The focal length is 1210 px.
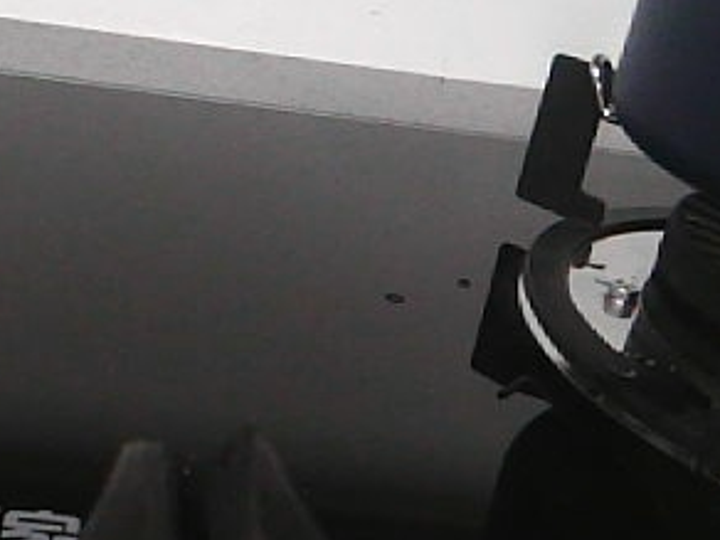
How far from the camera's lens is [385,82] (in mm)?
555

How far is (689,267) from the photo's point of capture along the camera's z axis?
328 millimetres

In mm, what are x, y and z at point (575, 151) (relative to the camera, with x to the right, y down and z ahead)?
(67, -37, 392)

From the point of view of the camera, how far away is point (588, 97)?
382 mm

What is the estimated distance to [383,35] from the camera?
571 mm

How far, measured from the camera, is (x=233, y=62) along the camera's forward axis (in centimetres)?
54.3

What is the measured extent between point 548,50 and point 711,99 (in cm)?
30.6

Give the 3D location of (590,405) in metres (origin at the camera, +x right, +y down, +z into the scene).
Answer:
(0.058, 0.034, 0.323)

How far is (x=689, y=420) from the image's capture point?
30.2 centimetres

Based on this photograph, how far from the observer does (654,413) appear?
303mm

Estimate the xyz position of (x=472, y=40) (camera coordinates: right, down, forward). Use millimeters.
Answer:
(52, -108, 578)

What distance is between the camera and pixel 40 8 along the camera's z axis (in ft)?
1.773

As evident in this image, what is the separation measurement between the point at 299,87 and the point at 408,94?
0.051 metres

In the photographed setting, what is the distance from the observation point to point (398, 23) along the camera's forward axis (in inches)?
22.38

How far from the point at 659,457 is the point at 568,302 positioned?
2.16 inches
